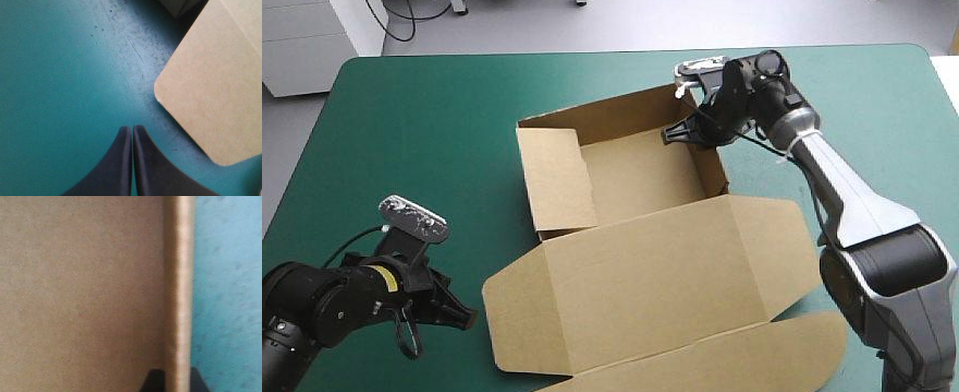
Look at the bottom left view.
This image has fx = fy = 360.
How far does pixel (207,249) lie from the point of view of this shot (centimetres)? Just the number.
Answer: 20
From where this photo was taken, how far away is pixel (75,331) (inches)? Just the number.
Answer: 7
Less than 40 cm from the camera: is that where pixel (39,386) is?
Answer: yes
